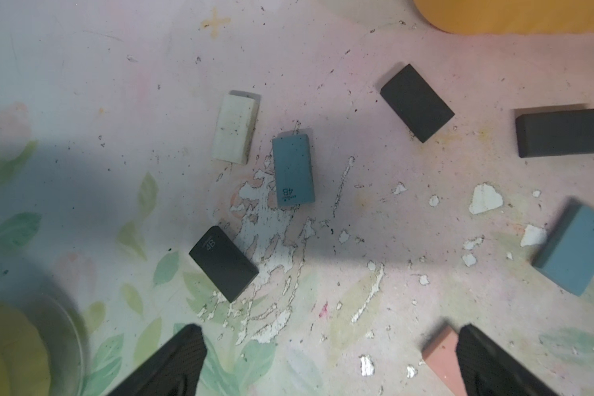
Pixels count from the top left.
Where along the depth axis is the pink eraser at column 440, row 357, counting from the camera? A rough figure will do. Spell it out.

Sixteen centimetres

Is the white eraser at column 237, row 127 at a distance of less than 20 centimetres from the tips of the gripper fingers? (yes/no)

Yes

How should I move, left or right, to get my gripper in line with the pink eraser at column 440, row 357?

Right

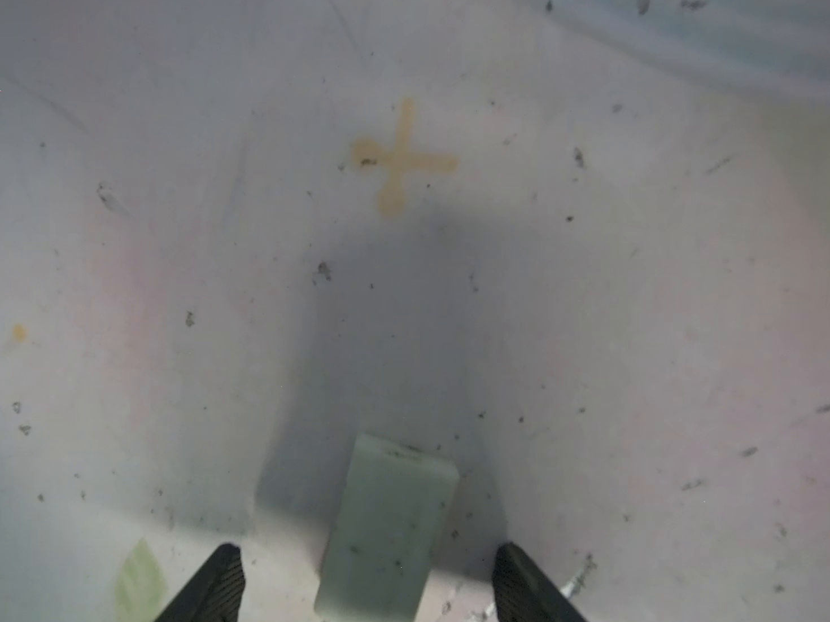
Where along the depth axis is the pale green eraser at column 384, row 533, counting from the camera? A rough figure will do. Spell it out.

Nine centimetres

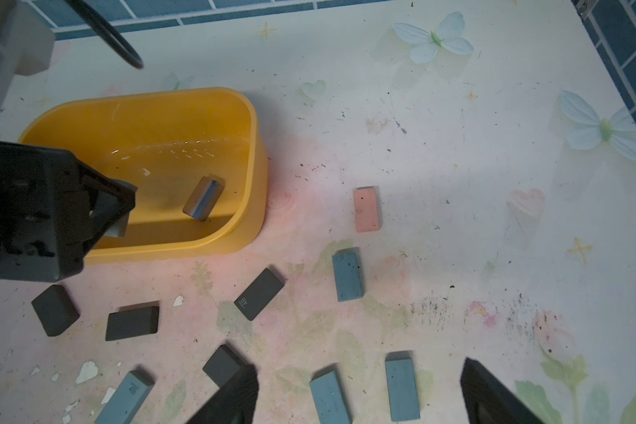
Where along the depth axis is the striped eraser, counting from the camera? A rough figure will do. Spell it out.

Twenty-eight centimetres

